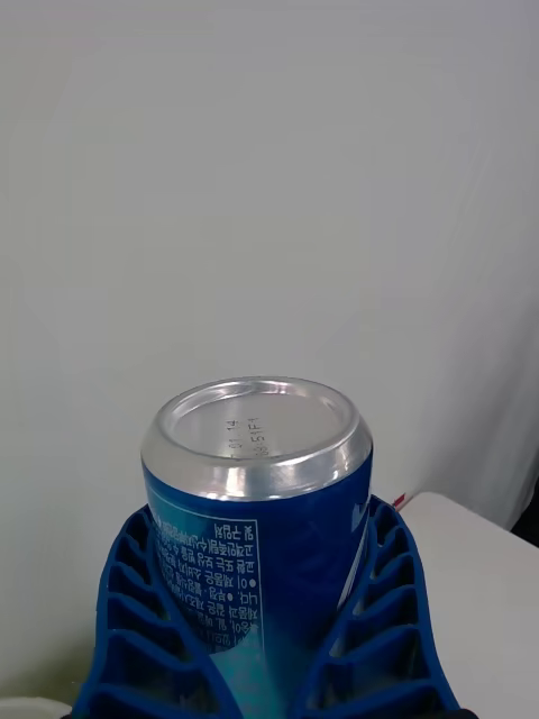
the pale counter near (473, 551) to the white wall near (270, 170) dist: 0.66 m
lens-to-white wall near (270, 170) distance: 0.34 m
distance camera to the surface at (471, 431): 0.87 m
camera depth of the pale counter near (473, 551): 0.70 m
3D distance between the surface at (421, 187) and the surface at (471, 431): 0.56 m
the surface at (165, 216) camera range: 0.29 m
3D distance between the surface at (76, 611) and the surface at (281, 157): 0.39 m
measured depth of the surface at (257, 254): 0.36 m
